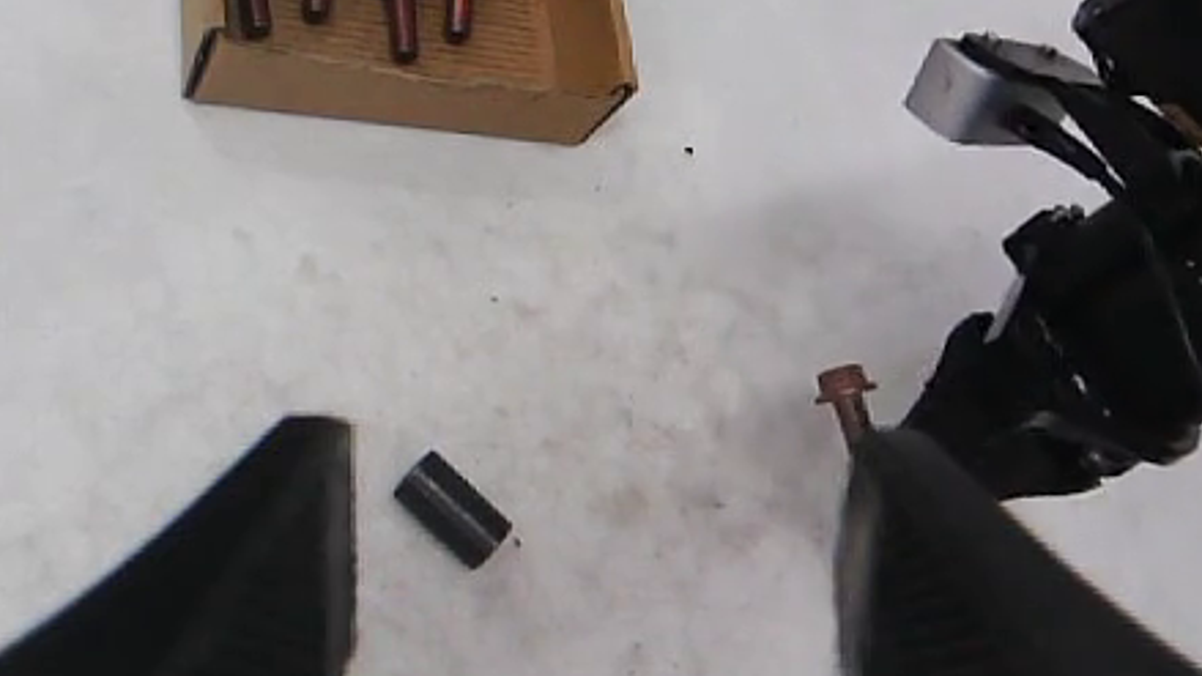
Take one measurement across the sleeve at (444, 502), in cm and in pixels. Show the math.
True size ≈ 3.4 cm
Edges: (410, 468), (493, 551)
Apparent size = √((493 - 410)² + (551 - 468)²) = 117 px
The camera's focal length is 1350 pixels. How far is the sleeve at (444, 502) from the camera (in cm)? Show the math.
Distance from the camera = focal length · true size / apparent size = 1350 · 3.4 / 117 = 39.2 cm
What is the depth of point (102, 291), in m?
0.400
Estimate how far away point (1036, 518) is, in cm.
51.5
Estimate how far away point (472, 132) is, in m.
0.492
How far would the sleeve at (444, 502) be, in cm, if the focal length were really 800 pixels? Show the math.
Distance from the camera = focal length · true size / apparent size = 800 · 3.4 / 117 = 23.2 cm
